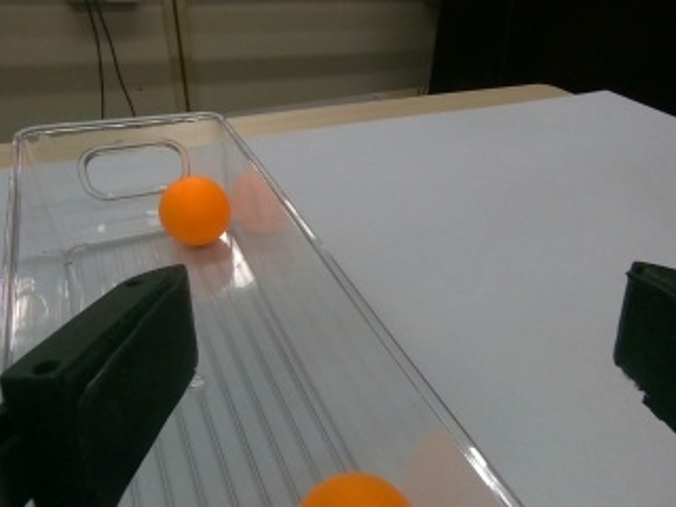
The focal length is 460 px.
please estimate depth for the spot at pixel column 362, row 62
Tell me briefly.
In camera coordinates, the spot at pixel column 362, row 62 has a depth of 1.67 metres.
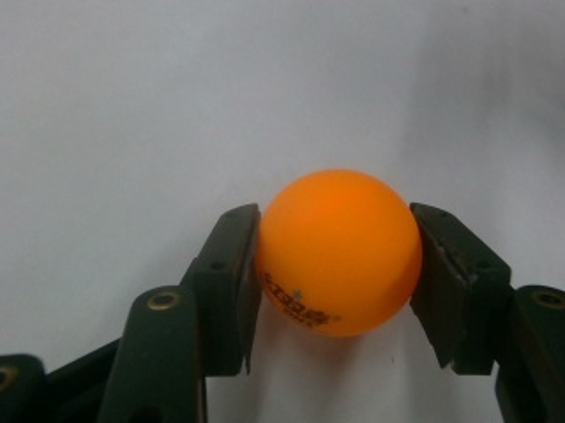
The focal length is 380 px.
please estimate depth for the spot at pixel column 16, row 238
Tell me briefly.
In camera coordinates, the spot at pixel column 16, row 238 has a depth of 0.11 metres.
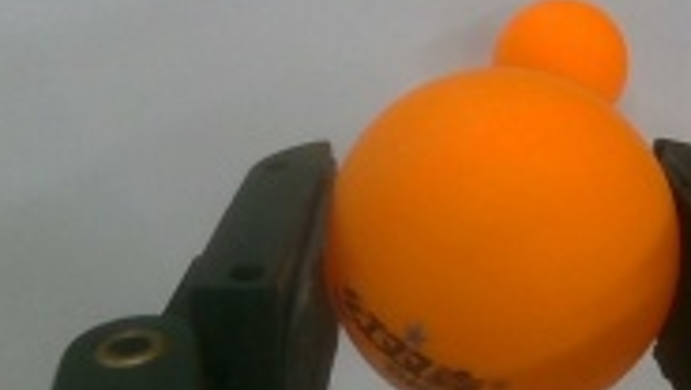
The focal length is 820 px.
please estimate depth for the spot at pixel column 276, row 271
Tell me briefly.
In camera coordinates, the spot at pixel column 276, row 271 has a depth of 0.07 metres.
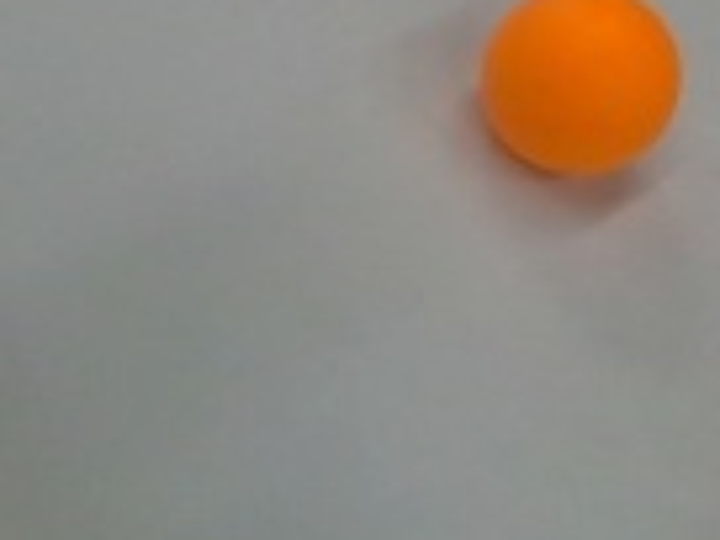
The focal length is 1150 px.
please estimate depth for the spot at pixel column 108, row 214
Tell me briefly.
In camera coordinates, the spot at pixel column 108, row 214 has a depth of 0.22 metres.
